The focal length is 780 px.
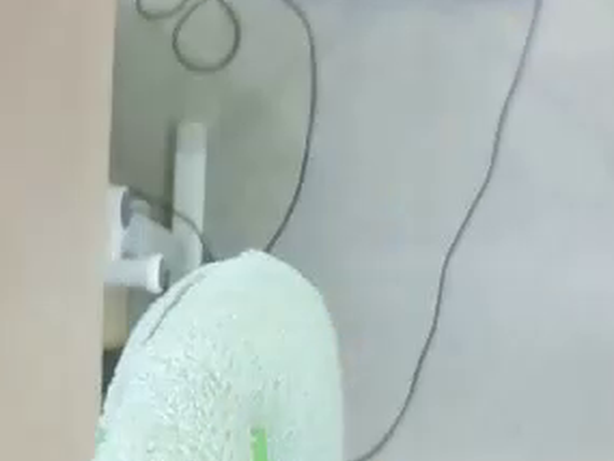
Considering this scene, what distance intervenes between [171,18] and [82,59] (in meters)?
0.996

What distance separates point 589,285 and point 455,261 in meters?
0.261

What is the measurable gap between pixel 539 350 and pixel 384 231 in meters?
0.360

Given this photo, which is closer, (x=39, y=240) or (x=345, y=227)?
(x=39, y=240)

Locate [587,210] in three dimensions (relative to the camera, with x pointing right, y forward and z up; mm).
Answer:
(529, 1412, 42)

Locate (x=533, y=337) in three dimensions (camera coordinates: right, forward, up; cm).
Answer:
(41.9, 139.3, -18.9)

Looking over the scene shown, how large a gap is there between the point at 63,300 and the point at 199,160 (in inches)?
36.15

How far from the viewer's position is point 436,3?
1.465 m

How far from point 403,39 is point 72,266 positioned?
42.18 inches

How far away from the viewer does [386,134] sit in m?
1.442

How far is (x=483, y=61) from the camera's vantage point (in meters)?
1.449

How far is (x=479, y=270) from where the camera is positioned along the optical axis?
1.410 meters

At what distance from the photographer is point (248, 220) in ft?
4.716

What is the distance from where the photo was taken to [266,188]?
144.1 cm

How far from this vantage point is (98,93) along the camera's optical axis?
1.751 feet

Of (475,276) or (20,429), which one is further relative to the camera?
(475,276)

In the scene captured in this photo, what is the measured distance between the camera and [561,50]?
144.5 cm

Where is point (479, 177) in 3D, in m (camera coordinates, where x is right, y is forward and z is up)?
(0.321, 1.427, 0.098)

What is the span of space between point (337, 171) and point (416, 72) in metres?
0.244

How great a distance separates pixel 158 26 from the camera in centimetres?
148.3

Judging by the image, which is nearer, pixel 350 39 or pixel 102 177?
pixel 102 177
